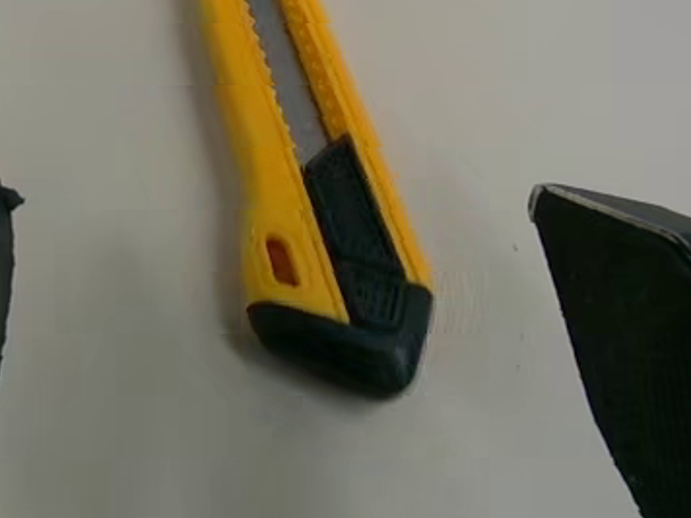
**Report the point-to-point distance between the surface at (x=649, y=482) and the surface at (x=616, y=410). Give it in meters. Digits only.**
0.008

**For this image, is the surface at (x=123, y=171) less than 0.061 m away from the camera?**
no

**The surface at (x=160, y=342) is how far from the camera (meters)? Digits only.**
0.128

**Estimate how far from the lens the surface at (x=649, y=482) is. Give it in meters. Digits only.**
0.084

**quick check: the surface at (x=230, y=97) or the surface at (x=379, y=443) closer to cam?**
surface at (x=379, y=443)

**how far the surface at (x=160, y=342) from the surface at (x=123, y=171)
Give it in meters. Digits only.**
0.036

